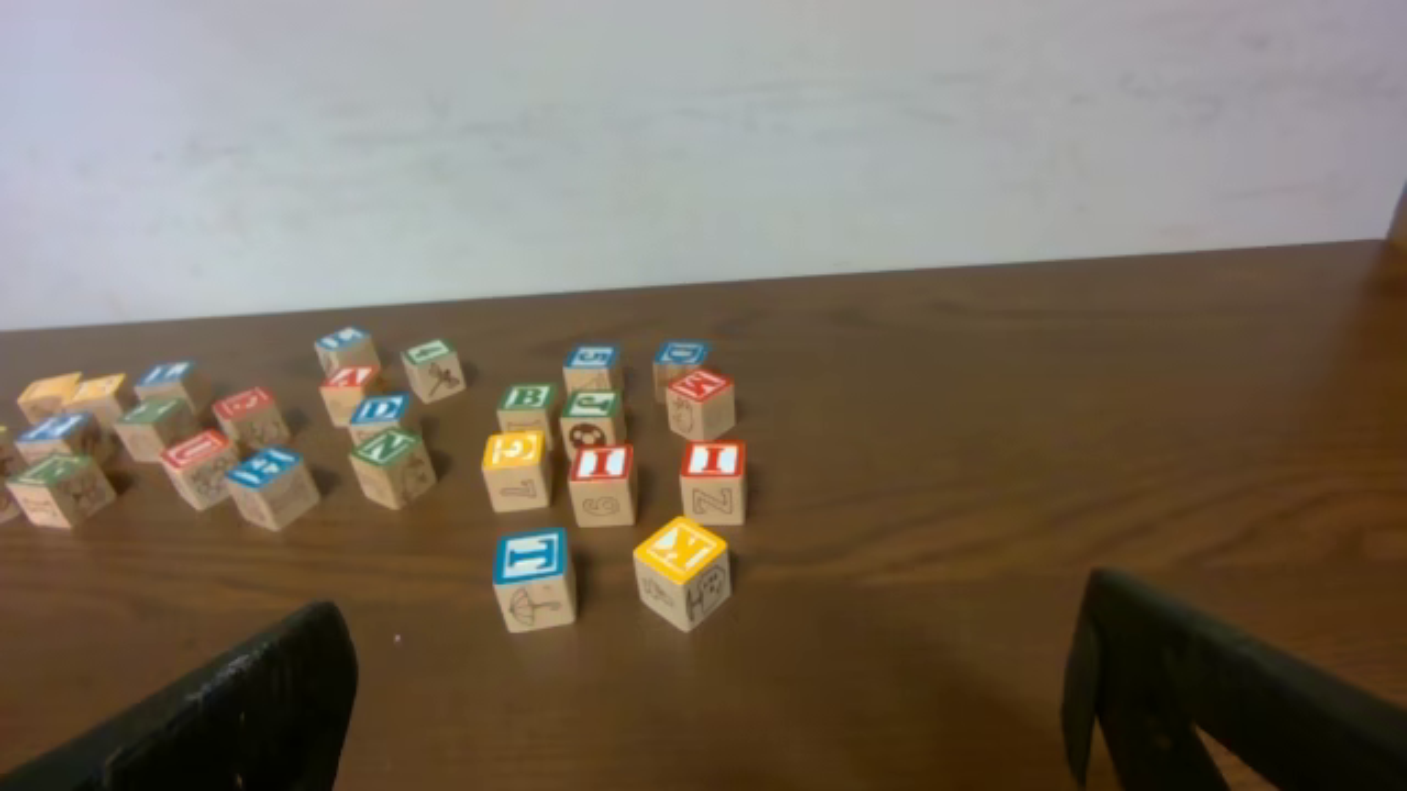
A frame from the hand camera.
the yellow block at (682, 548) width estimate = 1.1 inches
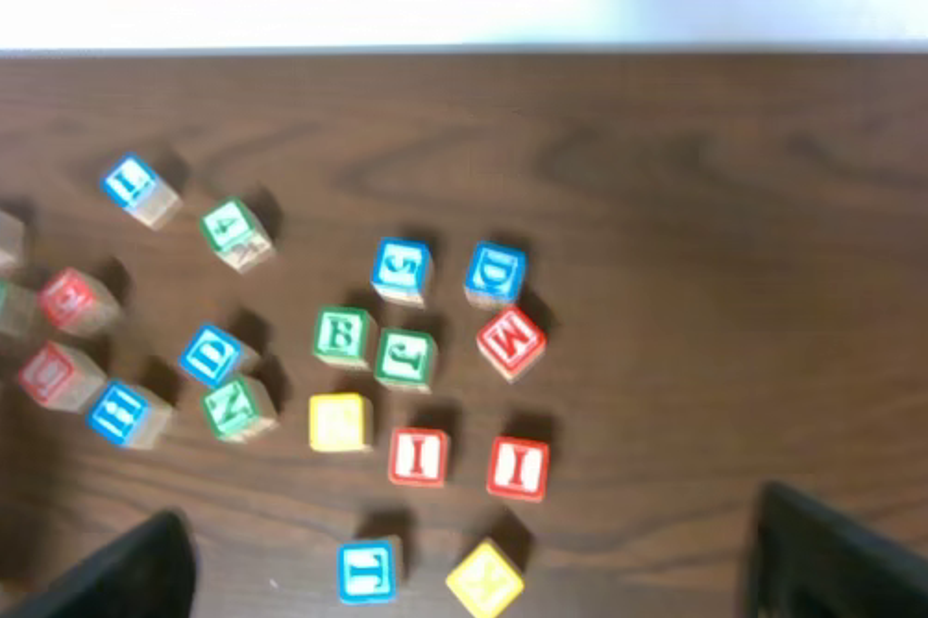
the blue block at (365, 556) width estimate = 1.3 inches
